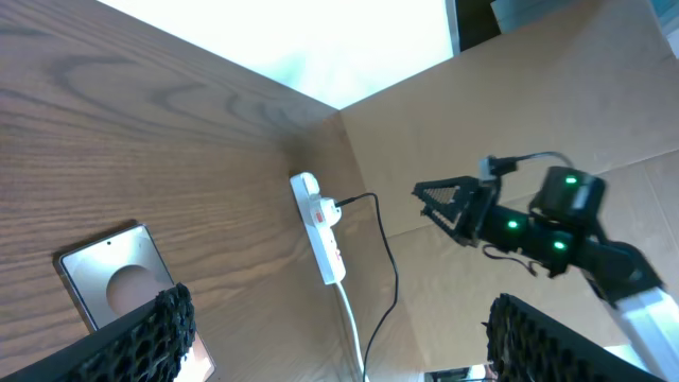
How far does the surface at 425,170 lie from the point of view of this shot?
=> 38.5 inches.
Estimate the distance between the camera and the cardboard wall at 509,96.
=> 34.8 inches.
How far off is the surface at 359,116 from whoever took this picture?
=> 41.1 inches.
